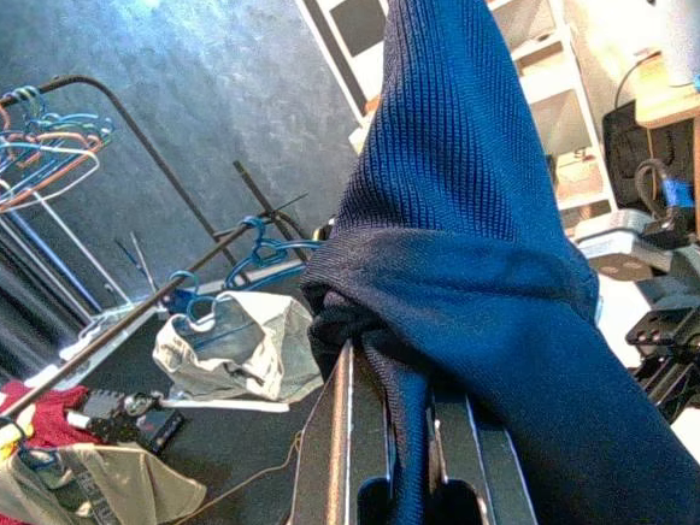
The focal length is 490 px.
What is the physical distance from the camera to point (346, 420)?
0.069 meters

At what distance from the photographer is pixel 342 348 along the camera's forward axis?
0.084 m

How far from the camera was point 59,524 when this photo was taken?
827 millimetres

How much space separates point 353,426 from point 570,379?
0.129 ft

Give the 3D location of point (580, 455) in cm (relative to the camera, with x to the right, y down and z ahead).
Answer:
(3.8, 3.2, 7.8)

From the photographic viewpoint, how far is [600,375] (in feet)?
0.280

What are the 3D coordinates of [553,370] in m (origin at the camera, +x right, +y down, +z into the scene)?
(0.034, 0.018, 0.080)

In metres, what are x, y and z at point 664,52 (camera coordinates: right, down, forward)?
(0.613, -0.410, 0.925)

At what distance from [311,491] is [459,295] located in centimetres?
3.8

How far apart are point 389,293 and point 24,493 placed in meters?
0.991

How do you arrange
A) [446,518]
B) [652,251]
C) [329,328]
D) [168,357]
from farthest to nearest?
[168,357], [652,251], [329,328], [446,518]

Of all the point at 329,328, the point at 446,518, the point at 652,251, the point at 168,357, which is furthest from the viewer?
the point at 168,357

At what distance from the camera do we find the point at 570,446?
78mm

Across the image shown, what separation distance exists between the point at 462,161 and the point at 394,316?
0.116 ft

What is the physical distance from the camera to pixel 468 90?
0.096 m

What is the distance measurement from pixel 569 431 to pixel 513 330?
0.019 metres

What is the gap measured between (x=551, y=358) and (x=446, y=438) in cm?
2.7

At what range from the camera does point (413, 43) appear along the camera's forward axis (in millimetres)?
97

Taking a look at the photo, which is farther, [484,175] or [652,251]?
[652,251]

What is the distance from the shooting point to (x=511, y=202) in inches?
3.69

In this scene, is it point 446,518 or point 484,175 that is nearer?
point 446,518

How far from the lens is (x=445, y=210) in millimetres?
92

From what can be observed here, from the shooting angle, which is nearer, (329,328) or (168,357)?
(329,328)
